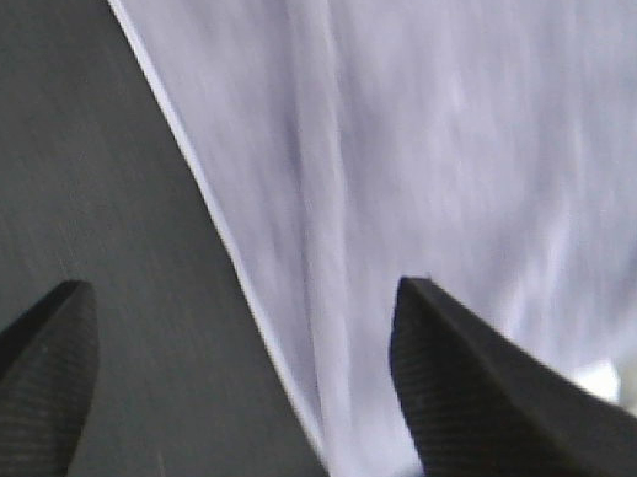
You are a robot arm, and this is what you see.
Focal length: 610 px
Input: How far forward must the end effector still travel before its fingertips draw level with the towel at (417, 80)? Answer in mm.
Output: 192 millimetres
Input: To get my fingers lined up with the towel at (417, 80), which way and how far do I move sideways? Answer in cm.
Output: Right 9 centimetres
